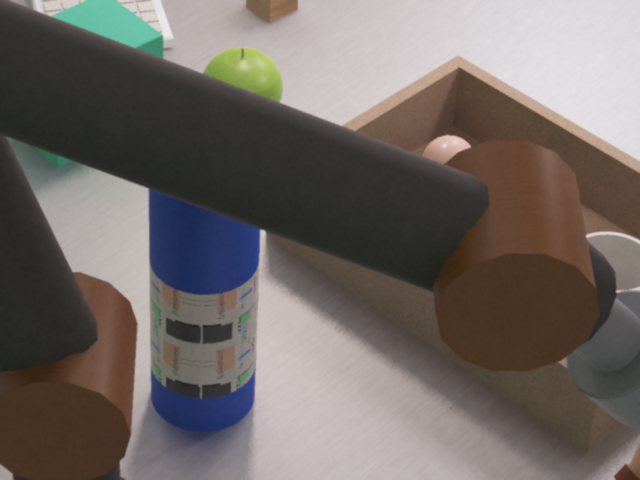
Operator: How much more distant from the viewpoint is the bottle at [201, 314] than the spot at pixel [534, 281] (feet)? Tell me briefly.
Robot: That's about 1.1 ft.
Operator: Is the spot at pixel [200, 280] in front of the spot at pixel [343, 233], as seen from the camera? Write 1 for yes and 0 for no.
Robot: 0
Operator: What is the distance between the spot at pixel [406, 159] and the bottle at [201, 314], measured point to point (feet)? Tell me briefly.
Robot: Approximately 1.2 ft.
